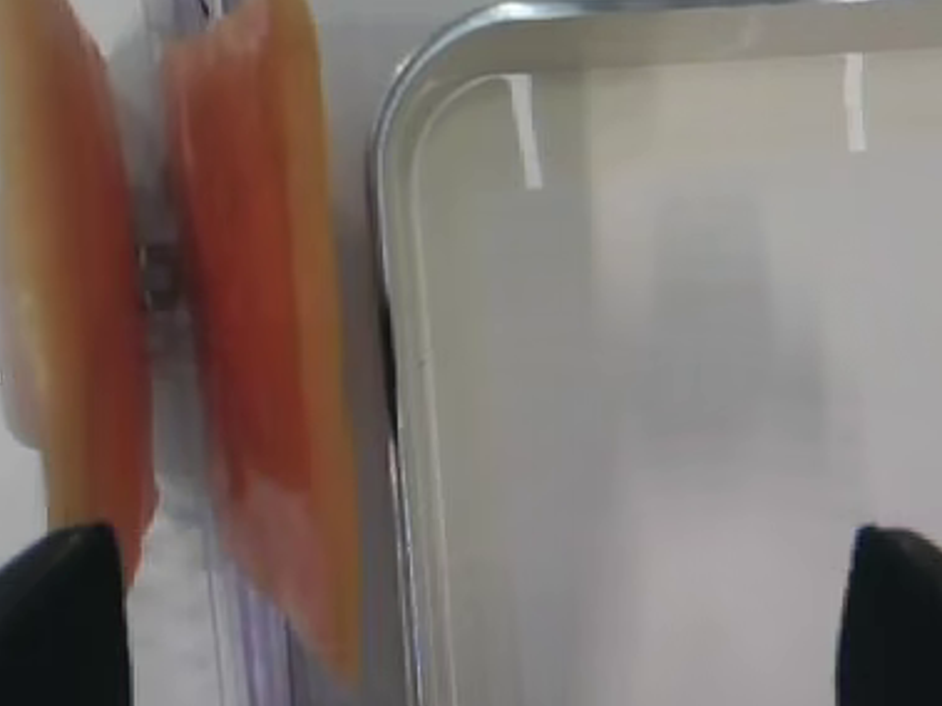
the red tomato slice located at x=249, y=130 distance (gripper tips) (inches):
2.8
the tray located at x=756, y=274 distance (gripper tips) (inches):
6.1
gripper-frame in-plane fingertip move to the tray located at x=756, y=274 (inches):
2.4 right and 0.8 down
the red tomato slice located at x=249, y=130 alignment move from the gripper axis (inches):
1.2 left and 1.2 up
